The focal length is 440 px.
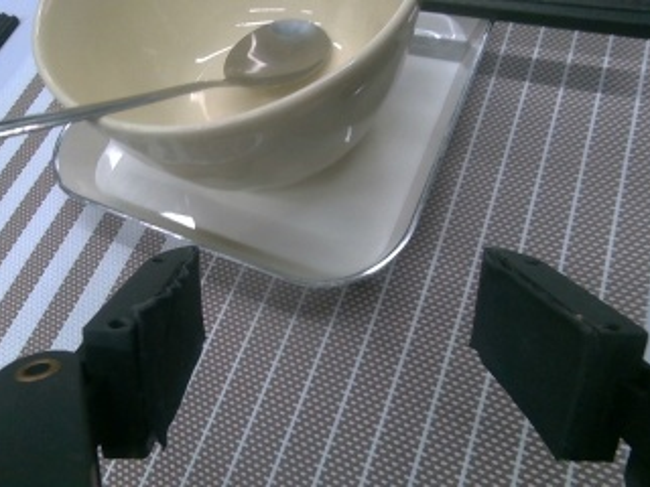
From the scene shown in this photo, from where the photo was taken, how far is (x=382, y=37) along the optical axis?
0.107 metres

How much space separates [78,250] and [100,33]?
3.35 inches

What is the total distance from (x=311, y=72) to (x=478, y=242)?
0.294 ft

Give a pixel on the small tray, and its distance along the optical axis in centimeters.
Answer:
[346, 218], 16.6 centimeters

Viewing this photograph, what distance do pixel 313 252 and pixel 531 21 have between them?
0.379ft

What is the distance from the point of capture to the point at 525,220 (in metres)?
0.161

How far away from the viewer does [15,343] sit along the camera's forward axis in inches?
6.42

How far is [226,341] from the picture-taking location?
153 mm

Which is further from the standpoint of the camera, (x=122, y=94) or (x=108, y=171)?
(x=108, y=171)

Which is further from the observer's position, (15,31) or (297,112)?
(15,31)

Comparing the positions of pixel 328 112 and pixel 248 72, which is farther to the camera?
pixel 248 72

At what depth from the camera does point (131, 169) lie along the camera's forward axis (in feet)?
0.616

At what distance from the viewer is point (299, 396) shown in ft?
0.470

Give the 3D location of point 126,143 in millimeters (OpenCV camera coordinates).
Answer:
(-53, -27, 115)

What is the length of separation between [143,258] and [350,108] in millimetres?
104

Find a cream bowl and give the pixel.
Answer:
(224, 112)

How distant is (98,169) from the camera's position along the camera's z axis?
18.9 cm

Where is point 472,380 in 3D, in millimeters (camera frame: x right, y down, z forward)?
(46, 43, 140)

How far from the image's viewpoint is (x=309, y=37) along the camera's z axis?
6.61 inches
